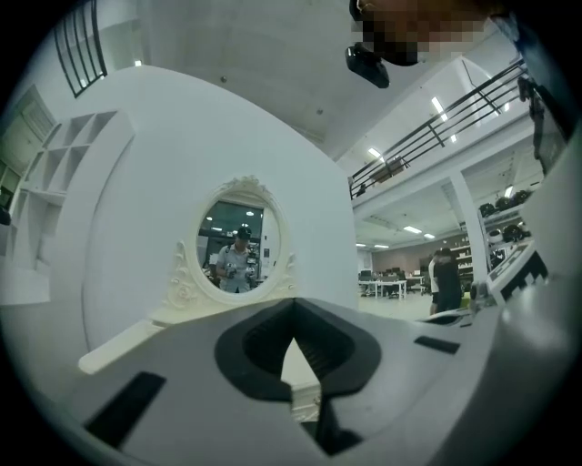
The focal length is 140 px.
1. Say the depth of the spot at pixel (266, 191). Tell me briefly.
The spot at pixel (266, 191) lies at roughly 76.2 centimeters from the camera.
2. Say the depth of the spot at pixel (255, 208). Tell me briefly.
The spot at pixel (255, 208) lies at roughly 76.3 centimeters from the camera.
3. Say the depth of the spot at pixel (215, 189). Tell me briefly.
The spot at pixel (215, 189) lies at roughly 65.0 centimeters from the camera.
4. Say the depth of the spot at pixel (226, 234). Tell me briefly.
The spot at pixel (226, 234) lies at roughly 66.8 centimeters from the camera.
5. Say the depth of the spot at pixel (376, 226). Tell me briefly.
The spot at pixel (376, 226) lies at roughly 367.9 centimeters from the camera.
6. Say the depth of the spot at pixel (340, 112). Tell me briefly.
The spot at pixel (340, 112) lies at roughly 314.8 centimeters from the camera.
